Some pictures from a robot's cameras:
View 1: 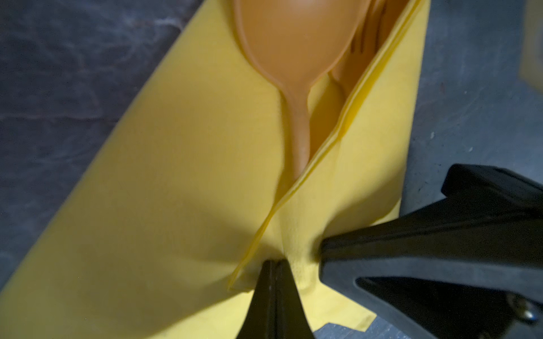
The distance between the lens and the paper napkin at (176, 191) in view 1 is 0.07 m.
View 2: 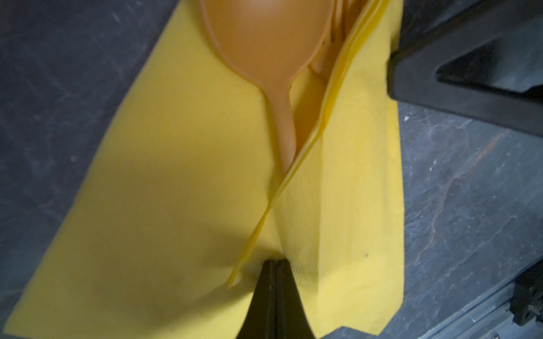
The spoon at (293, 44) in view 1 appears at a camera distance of 0.06 m.
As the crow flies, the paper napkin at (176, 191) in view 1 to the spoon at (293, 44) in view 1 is 0.06 m.
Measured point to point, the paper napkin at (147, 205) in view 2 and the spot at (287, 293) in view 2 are 0.06 m apart.
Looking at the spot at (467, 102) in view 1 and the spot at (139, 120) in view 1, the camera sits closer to the spot at (139, 120) in view 1.
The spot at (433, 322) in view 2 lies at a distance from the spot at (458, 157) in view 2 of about 0.15 m.
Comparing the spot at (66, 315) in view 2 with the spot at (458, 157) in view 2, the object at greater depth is the spot at (458, 157) in view 2.
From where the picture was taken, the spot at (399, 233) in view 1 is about 0.08 m away.
